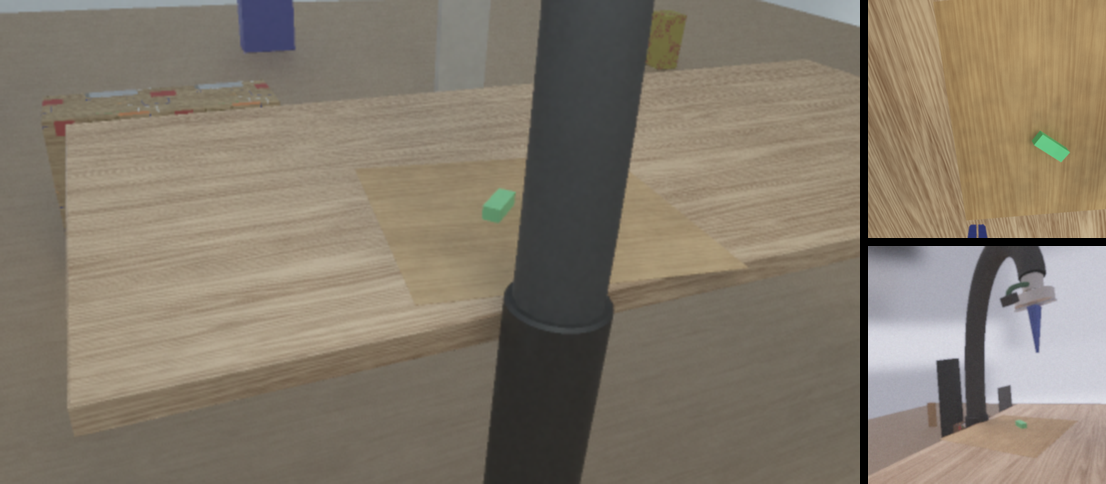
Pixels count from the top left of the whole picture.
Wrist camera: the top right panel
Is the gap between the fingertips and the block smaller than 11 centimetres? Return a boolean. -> false
